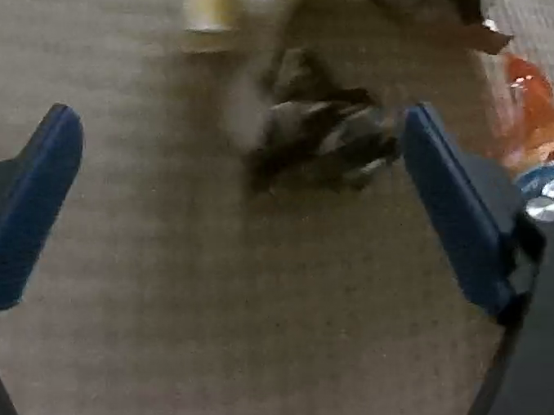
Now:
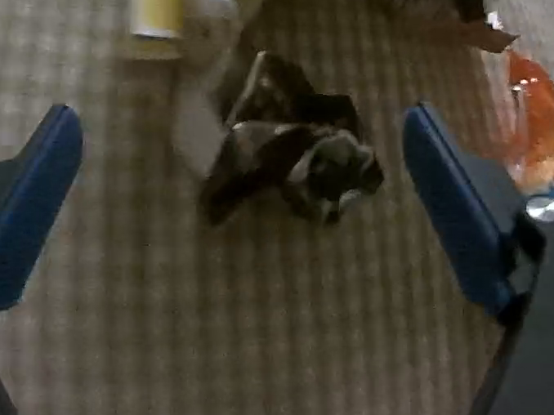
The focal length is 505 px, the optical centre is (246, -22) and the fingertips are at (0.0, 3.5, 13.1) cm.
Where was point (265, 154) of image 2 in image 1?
[299, 131]
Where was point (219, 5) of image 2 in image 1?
[264, 4]
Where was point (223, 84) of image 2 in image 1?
[268, 71]
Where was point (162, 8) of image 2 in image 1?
[213, 8]
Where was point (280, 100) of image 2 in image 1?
[311, 86]
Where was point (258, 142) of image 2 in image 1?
[293, 120]
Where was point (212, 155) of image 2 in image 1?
[255, 132]
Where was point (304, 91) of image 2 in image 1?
[328, 84]
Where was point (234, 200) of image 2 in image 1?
[273, 173]
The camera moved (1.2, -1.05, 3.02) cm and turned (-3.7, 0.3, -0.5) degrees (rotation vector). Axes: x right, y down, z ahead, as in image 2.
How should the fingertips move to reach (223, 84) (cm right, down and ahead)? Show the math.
Same point in image 1: (268, 71)
Lens distortion: small
Without the rotation = (268, 71) rotated by (3.7, -0.3, 0.5) degrees = (264, 38)
Parallax in y = 38 − 84 = -46 px
Pixels from centre = 38 − (-22) = 60 px
Depth = (focal length × move down − pixels from centre × move ahead) / parallax = (505 × (-1.05) − 60 × 3.02) / (-46) = (-530.25 − 181.2) / (-46) = -711.45 / (-46) = 15.5 cm
Right of the camera = (x − centre x) × depth / focal length = (223 − 246) × 15.5 / 505 = -0.7 cm
Down from the camera = (y − centre y) × depth / focal length = (84 − (-22)) × 15.5 / 505 = 3.3 cm
From the fingertips = (right, down, depth) − fingertips = (-0.7, 3.3, 15.5) − (0.0, 3.5, 13.1) = (-0.7, -0.2, 2.4) cm
If I closed now, would that point be between the fingertips? no
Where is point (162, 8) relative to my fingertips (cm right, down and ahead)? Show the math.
Same point in image 1: (213, 8)
Lens distortion: small
Without the rotation = (213, 8) rotated by (3.7, -0.3, 0.5) degrees = (210, -25)
Parallax in x = 210 − 162 = 48 px
Pixels from centre = 210 − 246 = -36 px
Depth = (focal length × move right − pixels from centre × move ahead) / parallax = (505 × 1.2 − (-36) × 3.02) / 48 = (606 − (-108.72)) / 48 = 714.72 / 48 = 14.9 cm
Right of the camera = (x − centre x) × depth / focal length = (162 − 246) × 14.9 / 505 = -2.5 cm
Down from the camera = (y − centre y) × depth / focal length = (8 − (-22)) × 14.9 / 505 = 0.9 cm
From the fingertips = (right, down, depth) − fingertips = (-2.5, 0.9, 14.9) − (0.0, 3.5, 13.1) = (-2.5, -2.6, 1.8) cm
If I closed now, would that point be between the fingertips? no
